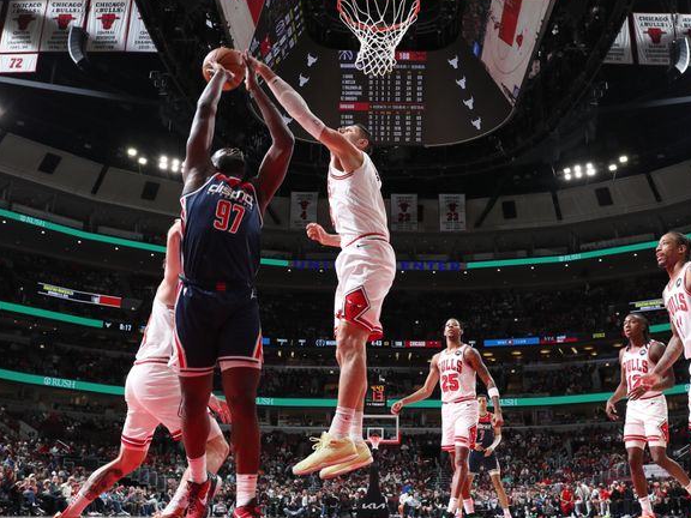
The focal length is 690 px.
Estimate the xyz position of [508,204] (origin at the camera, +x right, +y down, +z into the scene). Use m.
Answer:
(8.80, -2.95, 36.90)

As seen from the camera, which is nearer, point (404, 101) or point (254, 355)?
point (254, 355)

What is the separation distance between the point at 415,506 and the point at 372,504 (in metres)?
1.58

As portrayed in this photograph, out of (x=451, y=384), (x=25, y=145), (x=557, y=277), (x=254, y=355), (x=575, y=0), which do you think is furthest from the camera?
(x=557, y=277)

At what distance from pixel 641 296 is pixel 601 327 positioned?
2.84m

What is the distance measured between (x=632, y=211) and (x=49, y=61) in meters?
27.2

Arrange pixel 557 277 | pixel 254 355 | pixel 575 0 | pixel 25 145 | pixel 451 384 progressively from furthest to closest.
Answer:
pixel 557 277 > pixel 25 145 > pixel 575 0 > pixel 451 384 > pixel 254 355

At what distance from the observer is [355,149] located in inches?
197

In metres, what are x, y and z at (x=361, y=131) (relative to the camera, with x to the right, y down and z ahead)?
(0.13, -0.98, 5.27)

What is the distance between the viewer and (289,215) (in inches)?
1433

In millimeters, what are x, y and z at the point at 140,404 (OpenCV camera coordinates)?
(-1499, 1070, 5181)

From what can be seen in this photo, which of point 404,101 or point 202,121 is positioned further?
point 404,101

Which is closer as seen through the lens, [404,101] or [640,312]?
[404,101]

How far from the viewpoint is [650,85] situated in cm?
2631

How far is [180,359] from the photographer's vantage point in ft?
13.5

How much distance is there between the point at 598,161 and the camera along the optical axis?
1303 inches

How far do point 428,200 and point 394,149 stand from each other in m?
12.8

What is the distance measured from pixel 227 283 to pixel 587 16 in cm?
1536

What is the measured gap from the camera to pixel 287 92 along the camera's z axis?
4.78 m

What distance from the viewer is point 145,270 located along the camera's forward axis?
3870 centimetres

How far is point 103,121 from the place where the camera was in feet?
103

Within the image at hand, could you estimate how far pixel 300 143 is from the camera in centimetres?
2390

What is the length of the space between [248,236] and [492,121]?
15.7 m
